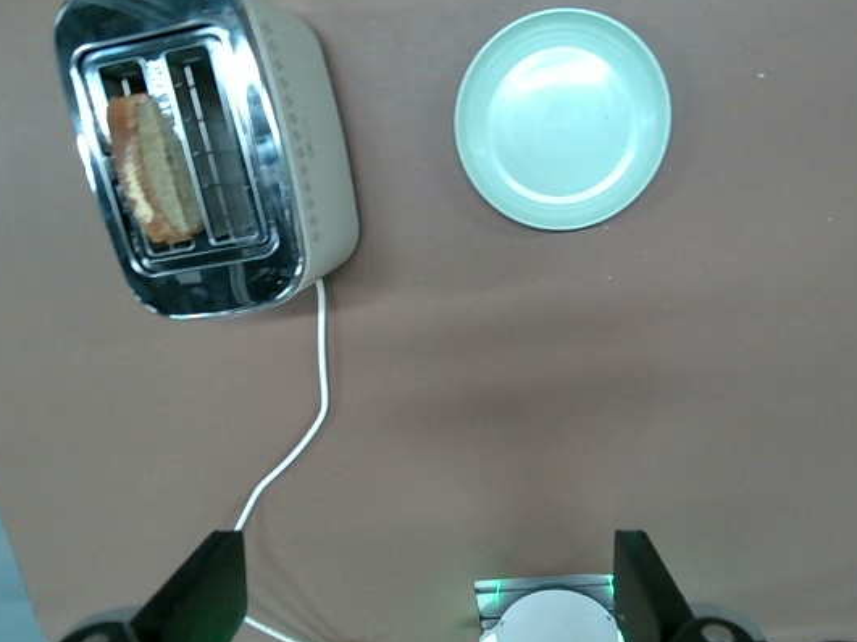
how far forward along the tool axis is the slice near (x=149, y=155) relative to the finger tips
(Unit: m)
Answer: The slice near (x=149, y=155): 0.276 meters.
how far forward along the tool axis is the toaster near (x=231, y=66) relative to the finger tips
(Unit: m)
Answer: The toaster near (x=231, y=66): 0.292 meters.
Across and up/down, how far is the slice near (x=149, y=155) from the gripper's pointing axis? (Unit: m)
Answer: Go 0.212 meters to the left and 0.143 meters up.
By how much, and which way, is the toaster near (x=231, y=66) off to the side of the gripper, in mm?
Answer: It comes to 159 millimeters to the left.
